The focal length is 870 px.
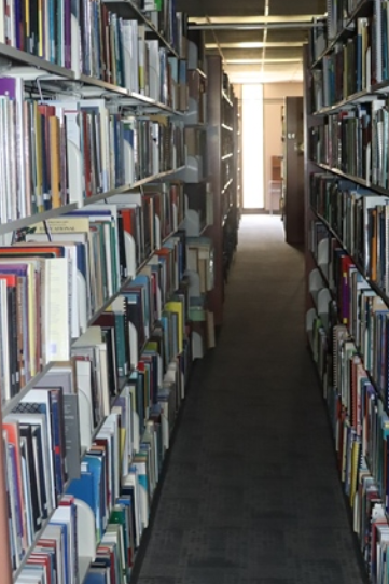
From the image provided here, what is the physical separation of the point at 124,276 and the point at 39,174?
1295 millimetres

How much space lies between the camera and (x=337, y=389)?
14.6 ft

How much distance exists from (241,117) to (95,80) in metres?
15.3

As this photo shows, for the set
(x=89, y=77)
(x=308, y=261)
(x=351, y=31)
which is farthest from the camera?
(x=308, y=261)

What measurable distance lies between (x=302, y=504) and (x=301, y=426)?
1106 millimetres

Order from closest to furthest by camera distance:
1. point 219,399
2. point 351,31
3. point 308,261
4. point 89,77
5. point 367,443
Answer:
point 89,77 → point 367,443 → point 351,31 → point 219,399 → point 308,261

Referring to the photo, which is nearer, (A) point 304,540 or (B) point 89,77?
(B) point 89,77

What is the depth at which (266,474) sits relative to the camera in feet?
14.4

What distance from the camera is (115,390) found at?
3109mm

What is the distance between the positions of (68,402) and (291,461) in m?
2.52

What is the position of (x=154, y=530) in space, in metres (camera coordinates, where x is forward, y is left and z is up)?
(3.80, 0.18, -1.05)

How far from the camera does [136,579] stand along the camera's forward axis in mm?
3364

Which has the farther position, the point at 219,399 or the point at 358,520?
the point at 219,399

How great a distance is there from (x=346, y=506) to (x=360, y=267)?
1.11m

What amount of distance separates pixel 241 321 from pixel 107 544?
211 inches

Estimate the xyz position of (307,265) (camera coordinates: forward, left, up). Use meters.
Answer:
(7.02, -0.91, 0.21)

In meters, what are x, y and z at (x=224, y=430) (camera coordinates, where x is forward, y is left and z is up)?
(5.07, -0.18, -0.81)

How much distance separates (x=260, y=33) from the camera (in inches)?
398

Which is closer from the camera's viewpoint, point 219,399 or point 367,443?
point 367,443

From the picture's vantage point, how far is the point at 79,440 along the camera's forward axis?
234 centimetres

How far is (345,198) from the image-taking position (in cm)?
441

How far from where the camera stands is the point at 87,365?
8.57 ft

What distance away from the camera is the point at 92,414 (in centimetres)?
266
